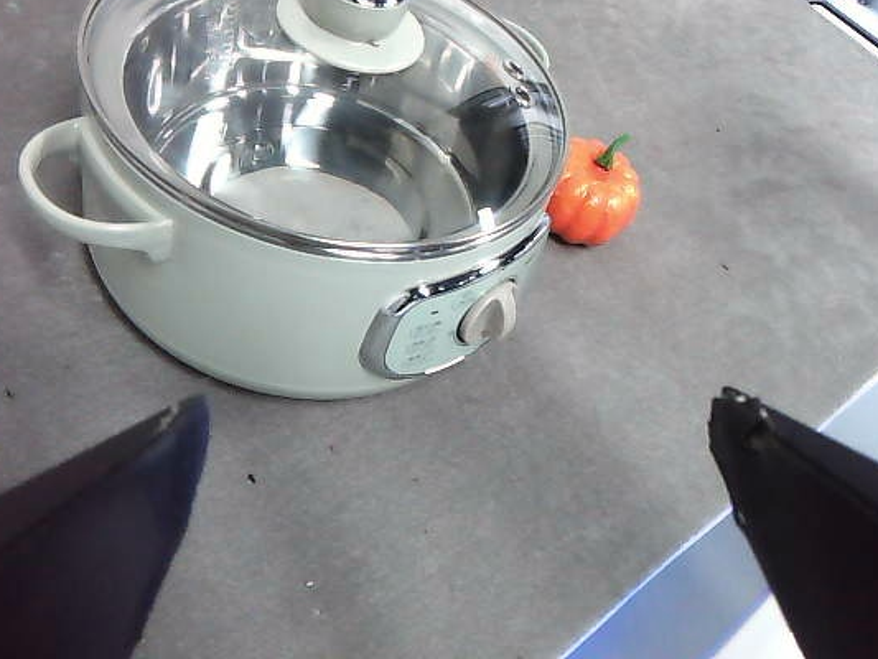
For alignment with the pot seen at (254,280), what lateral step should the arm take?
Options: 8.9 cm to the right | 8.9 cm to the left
8.9 cm to the left
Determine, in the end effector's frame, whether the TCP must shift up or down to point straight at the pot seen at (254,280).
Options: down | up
down
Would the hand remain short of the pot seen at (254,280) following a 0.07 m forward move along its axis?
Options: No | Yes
Yes
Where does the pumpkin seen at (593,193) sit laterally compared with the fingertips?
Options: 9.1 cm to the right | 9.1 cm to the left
9.1 cm to the right
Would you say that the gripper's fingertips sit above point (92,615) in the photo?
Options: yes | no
yes
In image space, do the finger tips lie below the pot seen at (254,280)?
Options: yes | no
yes
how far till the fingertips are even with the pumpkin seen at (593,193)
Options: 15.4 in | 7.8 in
15.4 in
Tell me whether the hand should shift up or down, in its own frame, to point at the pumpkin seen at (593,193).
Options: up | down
down
